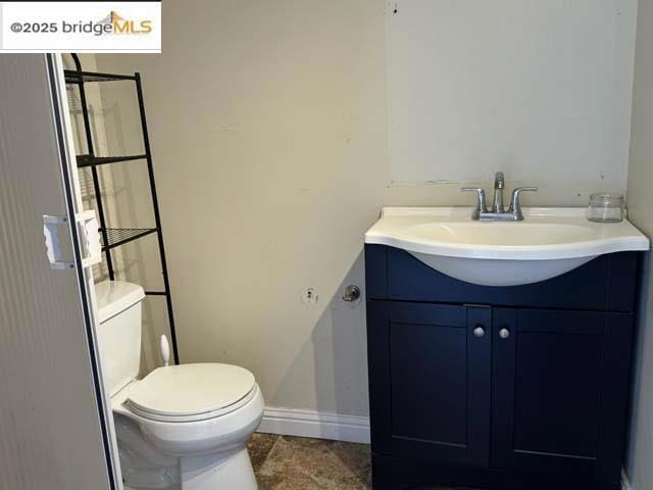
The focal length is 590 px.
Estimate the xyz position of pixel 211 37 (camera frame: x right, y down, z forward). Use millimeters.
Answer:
(-429, -777, 2201)

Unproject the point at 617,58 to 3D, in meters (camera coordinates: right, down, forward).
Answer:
(0.92, -0.59, 1.86)

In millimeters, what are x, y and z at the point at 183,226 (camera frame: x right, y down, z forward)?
(-588, -77, 2416)

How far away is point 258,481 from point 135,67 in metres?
1.66

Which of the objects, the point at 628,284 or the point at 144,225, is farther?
the point at 144,225

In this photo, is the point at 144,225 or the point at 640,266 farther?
the point at 144,225

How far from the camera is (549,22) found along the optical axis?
1886 mm

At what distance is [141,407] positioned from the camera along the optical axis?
6.23 feet

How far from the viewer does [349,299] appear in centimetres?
224

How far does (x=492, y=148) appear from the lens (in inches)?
79.5

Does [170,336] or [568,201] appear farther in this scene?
[170,336]

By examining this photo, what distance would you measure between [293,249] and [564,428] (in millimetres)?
1133

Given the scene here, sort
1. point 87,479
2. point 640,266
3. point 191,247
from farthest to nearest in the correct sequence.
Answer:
point 191,247
point 640,266
point 87,479

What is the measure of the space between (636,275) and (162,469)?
1664mm

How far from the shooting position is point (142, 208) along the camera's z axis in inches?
96.3

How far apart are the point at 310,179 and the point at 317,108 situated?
0.85ft

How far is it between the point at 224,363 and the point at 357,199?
2.84 feet

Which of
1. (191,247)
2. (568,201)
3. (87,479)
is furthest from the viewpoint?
(191,247)

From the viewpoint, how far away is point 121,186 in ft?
8.04

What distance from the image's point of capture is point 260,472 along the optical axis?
221 centimetres

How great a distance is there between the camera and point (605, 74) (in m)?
1.88

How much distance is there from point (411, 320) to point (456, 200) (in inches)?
19.6

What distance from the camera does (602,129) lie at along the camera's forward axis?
192 centimetres
